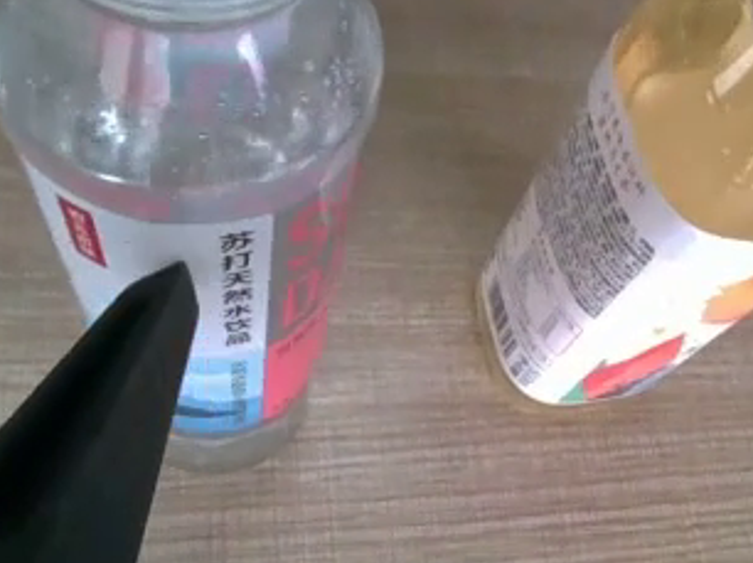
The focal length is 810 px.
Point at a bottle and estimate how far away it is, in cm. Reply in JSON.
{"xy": [180, 25], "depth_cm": 8.6}
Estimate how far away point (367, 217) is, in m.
0.294
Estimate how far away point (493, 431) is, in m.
0.273
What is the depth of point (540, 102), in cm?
33.6
